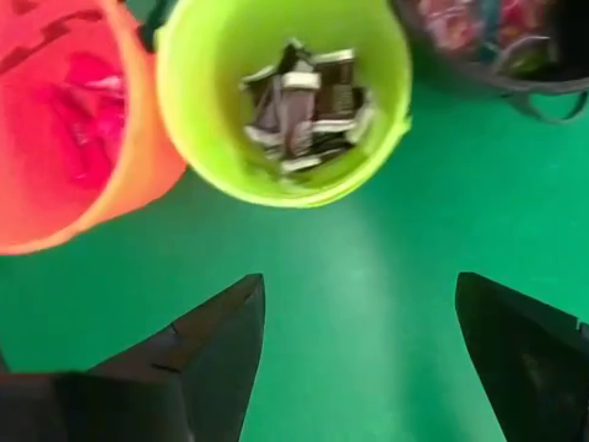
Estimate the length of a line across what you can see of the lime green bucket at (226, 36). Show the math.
Actual size ≈ 14.5 cm
Opposite edges: (160, 103), (409, 103)
Size in pixels = 409 - 160 = 249 px
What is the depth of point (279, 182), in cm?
29.9
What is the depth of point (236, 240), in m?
0.365
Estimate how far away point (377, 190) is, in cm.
35.0
